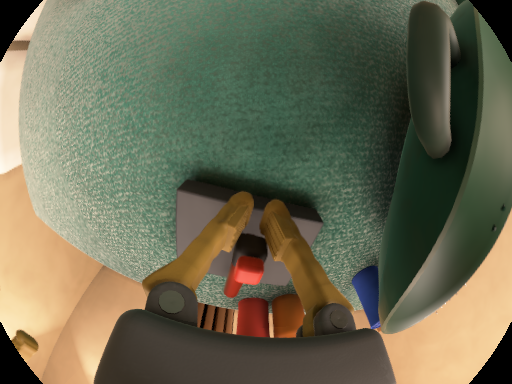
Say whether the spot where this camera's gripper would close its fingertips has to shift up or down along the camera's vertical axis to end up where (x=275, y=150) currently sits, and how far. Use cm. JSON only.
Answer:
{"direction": "up", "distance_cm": 5.8}

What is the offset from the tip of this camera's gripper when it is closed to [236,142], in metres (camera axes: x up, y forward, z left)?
(0.065, 0.035, 0.020)

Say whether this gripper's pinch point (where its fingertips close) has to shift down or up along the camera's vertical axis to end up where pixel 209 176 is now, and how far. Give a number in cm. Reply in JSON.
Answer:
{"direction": "up", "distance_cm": 3.2}

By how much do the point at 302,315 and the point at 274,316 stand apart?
50 mm

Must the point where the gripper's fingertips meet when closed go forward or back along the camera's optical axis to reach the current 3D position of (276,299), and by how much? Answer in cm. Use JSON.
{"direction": "forward", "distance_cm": 14.2}

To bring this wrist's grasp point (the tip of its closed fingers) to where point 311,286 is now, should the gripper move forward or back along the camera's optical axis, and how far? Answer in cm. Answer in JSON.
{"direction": "back", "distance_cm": 6.2}

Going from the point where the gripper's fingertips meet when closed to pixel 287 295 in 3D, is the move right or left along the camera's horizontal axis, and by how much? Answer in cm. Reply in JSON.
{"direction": "right", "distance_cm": 5.7}

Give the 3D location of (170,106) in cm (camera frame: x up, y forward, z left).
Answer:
(9.0, 15.1, 9.0)

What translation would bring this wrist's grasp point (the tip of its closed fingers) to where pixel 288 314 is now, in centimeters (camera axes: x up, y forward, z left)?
(-19.2, 10.3, -5.4)

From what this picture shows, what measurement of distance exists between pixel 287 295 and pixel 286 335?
0.079 metres

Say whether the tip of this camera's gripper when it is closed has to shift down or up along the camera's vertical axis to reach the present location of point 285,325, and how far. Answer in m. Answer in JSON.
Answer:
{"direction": "down", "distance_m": 0.202}

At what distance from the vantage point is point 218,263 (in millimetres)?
202

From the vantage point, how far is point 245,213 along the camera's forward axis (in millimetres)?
112

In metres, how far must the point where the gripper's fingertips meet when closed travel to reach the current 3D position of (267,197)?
0.063

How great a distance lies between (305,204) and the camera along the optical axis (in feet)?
0.655

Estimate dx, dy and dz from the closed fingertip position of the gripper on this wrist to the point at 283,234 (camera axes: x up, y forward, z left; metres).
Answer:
(-0.010, -0.035, -0.016)

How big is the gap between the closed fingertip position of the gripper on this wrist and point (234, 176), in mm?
64

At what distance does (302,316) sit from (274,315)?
0.050 metres

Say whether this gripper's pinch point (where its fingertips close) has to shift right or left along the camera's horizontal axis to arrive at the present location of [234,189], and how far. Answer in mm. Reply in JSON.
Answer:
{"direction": "left", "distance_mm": 25}

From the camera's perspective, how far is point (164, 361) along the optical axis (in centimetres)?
2.0
